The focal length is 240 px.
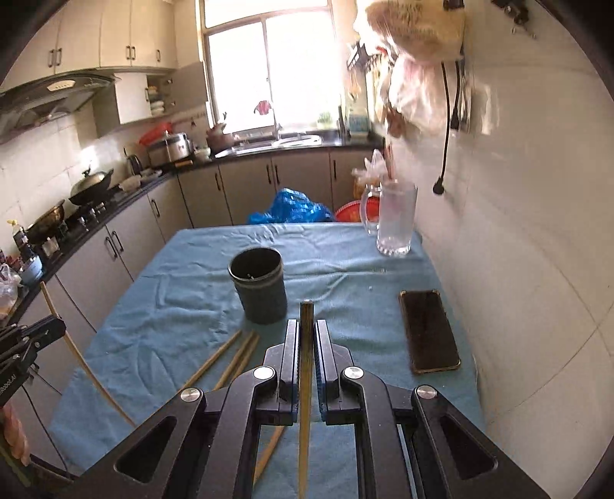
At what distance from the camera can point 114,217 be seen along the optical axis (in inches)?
36.52

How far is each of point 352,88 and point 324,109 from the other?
1.054ft

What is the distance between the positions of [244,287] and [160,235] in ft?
4.432

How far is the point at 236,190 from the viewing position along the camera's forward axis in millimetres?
1524

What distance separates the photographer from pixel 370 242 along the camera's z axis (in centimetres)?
54.7

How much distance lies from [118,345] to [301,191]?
1368mm

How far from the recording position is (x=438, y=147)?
575 mm

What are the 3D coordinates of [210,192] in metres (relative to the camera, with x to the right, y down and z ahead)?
(-0.662, -0.520, 1.548)

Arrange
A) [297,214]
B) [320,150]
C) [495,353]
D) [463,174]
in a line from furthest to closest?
[320,150] > [297,214] > [463,174] > [495,353]

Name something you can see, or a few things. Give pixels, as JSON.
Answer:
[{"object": "chopstick", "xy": [307, 384]}]

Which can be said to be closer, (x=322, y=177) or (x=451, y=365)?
(x=451, y=365)

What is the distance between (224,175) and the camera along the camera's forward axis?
1.463 metres

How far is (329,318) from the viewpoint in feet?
1.241

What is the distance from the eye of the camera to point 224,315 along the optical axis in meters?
0.400

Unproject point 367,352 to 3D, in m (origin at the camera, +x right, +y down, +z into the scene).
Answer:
(0.095, 0.127, 0.320)

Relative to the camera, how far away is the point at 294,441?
224 millimetres

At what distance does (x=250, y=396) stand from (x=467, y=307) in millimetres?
609

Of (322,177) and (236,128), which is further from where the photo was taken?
(236,128)
